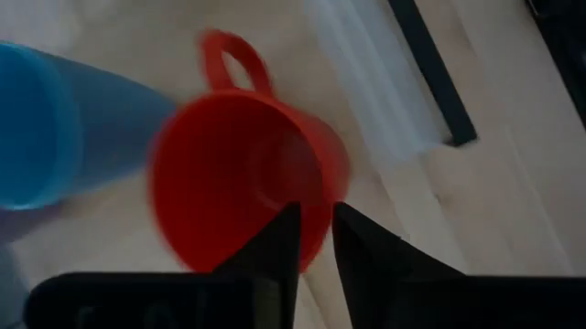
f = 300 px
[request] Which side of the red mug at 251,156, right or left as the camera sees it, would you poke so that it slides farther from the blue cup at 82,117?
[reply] left
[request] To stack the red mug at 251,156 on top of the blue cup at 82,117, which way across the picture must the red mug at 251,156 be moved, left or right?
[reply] left
